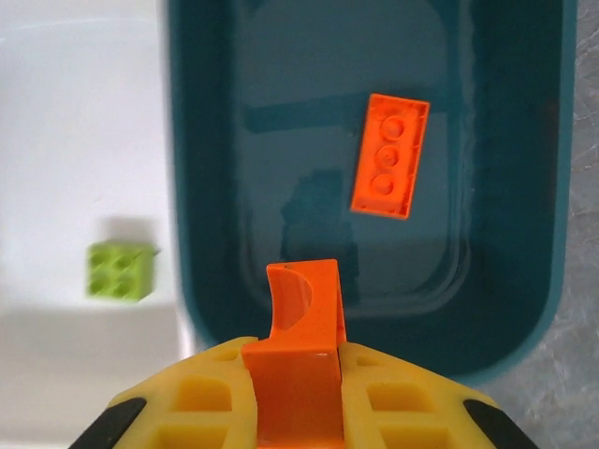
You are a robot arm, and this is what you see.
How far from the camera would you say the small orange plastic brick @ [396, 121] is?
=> 0.203 metres
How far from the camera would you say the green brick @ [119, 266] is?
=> 0.210 metres
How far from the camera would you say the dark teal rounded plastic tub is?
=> 0.216 metres
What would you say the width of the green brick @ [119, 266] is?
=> 0.036 metres
